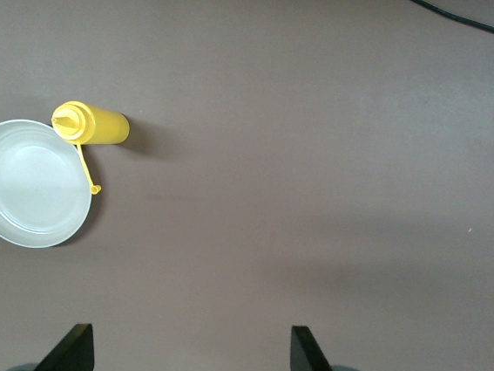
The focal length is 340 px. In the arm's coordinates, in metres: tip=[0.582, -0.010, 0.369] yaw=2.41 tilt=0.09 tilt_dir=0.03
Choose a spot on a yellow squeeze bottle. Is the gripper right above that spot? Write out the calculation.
Yellow squeeze bottle: at (80, 122)
Spot straight below the gripper: (223, 207)
Gap right in the picture: about -0.148 m
Gap up in the picture: about 0.120 m
Picture right, in the arm's axes = (cos(yaw), sin(yaw)) = (cos(2.41), sin(2.41)) = (-0.744, 0.668)
Picture up, in the arm's axes = (-sin(yaw), cos(yaw)) = (-0.668, -0.744)
Move = gap right * picture right + gap up * picture up = -0.148 * (-0.744, 0.668) + 0.120 * (-0.668, -0.744) = (0.030, -0.188) m
Goal = tip + move = (0.582, -0.010) + (0.030, -0.188) = (0.612, -0.198) m
Distance to move = sqrt(0.030^2 + (-0.188)^2) = 0.190 m
Lined up (within 0.02 m)? 0.190 >= 0.02, so no
